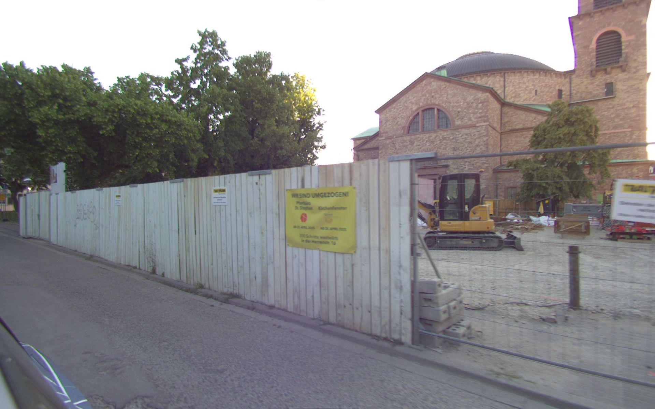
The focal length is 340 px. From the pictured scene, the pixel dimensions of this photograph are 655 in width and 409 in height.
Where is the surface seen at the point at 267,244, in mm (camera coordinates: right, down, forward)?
(-811, 595, 5044)

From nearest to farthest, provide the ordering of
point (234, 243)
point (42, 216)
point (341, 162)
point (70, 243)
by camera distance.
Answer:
point (341, 162)
point (234, 243)
point (70, 243)
point (42, 216)

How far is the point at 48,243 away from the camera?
14143 millimetres

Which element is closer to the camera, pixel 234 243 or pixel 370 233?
pixel 370 233

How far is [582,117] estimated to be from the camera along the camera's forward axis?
30514 mm

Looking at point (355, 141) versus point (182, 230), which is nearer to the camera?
point (182, 230)

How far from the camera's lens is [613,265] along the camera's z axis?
821 cm

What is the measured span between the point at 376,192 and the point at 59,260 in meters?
11.2

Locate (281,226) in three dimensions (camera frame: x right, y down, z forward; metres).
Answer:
(-0.58, 0.32, 4.89)

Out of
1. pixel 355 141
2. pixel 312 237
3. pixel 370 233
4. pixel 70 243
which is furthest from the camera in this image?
pixel 355 141

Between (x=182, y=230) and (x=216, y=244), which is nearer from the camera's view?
(x=216, y=244)

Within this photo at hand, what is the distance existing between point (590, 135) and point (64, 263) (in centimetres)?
4127

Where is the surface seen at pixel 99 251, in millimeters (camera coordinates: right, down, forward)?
(-6520, 1379, 9958)

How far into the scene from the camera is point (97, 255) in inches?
397

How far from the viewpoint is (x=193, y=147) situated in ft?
72.3

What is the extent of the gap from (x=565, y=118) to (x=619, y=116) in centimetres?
2446

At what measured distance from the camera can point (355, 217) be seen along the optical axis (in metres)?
4.04

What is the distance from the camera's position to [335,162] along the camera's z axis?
419 centimetres

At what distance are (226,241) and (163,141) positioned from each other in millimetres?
15636

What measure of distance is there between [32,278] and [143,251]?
233 cm

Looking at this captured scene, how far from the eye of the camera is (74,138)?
17597mm

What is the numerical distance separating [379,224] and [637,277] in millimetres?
6340

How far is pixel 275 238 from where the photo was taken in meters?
4.95
